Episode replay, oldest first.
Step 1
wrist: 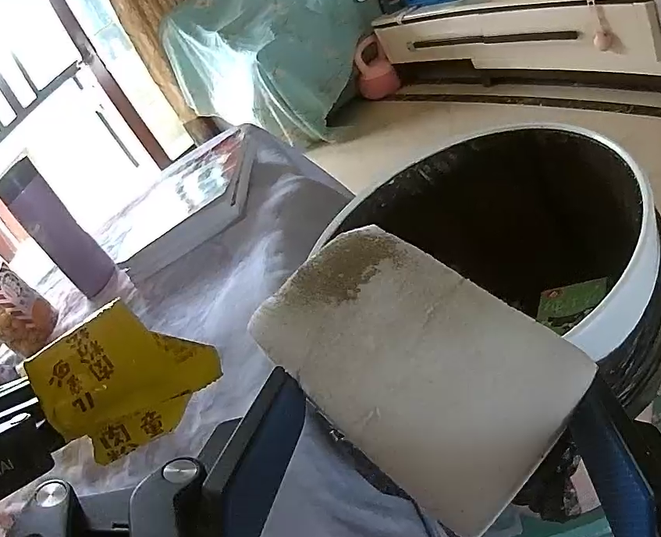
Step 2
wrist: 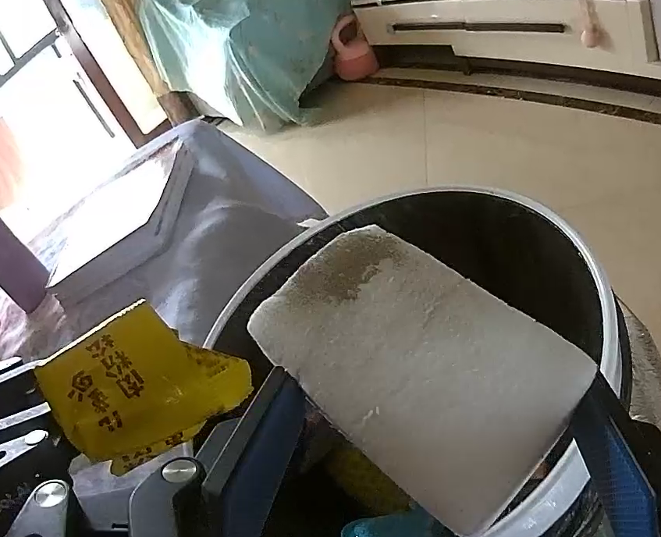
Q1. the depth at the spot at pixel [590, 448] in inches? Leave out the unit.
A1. 3.3

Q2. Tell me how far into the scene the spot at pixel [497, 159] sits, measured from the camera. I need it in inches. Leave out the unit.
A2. 40.3

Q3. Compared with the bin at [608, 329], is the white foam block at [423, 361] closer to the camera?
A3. yep

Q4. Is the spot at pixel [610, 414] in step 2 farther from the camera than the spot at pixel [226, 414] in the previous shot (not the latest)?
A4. nope

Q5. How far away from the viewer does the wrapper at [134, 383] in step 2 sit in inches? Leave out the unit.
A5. 5.0

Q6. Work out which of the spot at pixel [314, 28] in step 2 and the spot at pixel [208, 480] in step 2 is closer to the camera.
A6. spot at pixel [208, 480] in step 2

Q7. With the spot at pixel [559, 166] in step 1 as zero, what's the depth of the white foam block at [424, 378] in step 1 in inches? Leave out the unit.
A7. -6.5

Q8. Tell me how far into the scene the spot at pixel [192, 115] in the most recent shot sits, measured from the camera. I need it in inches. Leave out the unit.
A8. 87.3

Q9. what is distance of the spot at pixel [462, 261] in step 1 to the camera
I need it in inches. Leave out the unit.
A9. 12.2

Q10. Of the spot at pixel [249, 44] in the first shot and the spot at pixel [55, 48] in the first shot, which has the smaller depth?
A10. spot at pixel [249, 44] in the first shot

